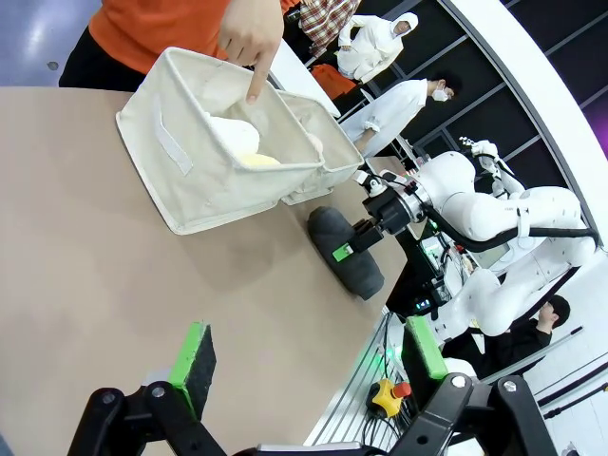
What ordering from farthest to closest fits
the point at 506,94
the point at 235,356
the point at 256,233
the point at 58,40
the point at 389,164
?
the point at 506,94 > the point at 389,164 > the point at 58,40 > the point at 256,233 > the point at 235,356

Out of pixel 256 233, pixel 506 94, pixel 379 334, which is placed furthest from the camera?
pixel 506 94

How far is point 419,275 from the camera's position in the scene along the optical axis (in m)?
2.005

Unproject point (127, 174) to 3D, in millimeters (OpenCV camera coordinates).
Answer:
(-233, -79, 413)

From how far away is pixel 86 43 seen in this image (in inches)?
21.04

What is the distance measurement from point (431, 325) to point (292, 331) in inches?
25.75

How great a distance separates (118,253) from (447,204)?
578 millimetres

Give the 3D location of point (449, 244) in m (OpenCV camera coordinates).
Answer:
(0.916, 0.069, 2.023)

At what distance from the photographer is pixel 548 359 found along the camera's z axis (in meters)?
2.518

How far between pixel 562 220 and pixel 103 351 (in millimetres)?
814

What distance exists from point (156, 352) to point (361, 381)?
64.3 centimetres

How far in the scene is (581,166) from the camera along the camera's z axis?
3.002m

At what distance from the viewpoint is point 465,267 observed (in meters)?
2.606

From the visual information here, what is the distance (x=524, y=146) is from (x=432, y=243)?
2479 millimetres

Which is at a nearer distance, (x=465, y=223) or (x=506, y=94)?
(x=465, y=223)

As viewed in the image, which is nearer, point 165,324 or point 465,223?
point 165,324

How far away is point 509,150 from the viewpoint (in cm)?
348.0

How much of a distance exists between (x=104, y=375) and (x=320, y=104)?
831 mm

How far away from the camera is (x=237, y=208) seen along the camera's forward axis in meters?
0.492

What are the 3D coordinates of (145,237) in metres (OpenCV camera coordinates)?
(-0.191, 0.004, 0.389)

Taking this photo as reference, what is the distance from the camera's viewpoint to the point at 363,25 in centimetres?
271.7

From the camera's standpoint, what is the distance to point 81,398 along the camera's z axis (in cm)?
23.2
